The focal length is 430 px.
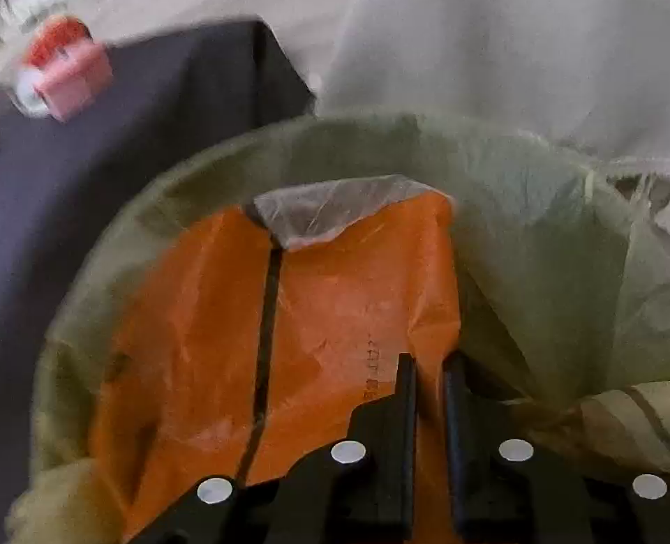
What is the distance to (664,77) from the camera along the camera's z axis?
14.6 cm

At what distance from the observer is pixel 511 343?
0.154 metres

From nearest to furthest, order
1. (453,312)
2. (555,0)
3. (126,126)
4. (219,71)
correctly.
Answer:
(453,312)
(555,0)
(126,126)
(219,71)

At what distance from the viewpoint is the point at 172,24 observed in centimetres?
44.6

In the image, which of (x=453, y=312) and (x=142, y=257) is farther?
(x=142, y=257)

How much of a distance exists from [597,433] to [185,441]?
131 millimetres

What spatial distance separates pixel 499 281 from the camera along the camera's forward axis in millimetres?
154

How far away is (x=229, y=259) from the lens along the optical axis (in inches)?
6.41

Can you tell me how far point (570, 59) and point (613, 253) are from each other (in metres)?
0.108

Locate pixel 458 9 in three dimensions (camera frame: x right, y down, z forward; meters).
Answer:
(0.051, -0.121, 0.166)

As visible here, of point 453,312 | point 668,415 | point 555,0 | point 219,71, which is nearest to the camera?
point 668,415

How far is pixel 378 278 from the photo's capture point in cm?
14.6

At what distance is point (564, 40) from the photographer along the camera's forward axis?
0.157 m

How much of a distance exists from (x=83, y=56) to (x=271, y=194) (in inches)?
8.88

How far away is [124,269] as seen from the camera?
15.5 cm

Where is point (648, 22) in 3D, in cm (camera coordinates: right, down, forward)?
(13.3, -11.4, 13.1)

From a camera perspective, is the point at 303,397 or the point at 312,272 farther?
the point at 312,272

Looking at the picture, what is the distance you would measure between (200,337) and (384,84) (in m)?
0.154

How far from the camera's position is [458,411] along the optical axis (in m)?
0.092

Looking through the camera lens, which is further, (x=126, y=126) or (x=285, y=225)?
(x=126, y=126)

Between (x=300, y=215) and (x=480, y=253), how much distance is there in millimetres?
73

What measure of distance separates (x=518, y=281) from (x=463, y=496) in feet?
0.330

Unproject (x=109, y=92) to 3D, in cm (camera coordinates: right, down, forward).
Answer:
(-17.6, -12.8, 27.2)
